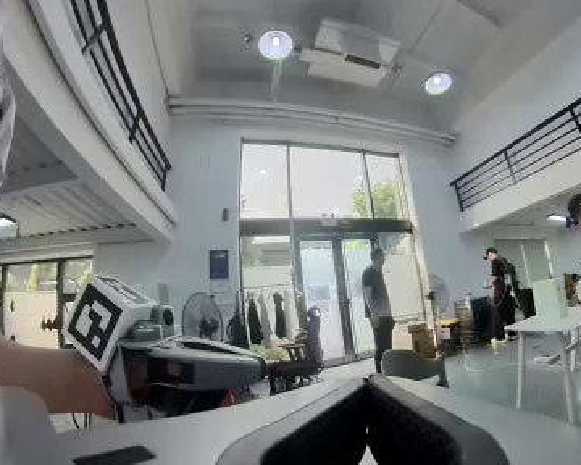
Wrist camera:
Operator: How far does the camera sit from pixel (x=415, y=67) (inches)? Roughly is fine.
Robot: 159 in
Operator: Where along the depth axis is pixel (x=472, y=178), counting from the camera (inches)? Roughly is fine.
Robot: 167 in
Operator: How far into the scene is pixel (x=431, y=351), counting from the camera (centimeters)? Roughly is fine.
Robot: 309 cm
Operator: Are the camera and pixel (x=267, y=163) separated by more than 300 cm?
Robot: Yep
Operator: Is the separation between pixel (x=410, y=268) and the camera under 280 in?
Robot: Yep
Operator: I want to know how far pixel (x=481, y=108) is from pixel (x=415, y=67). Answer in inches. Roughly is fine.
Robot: 66 in
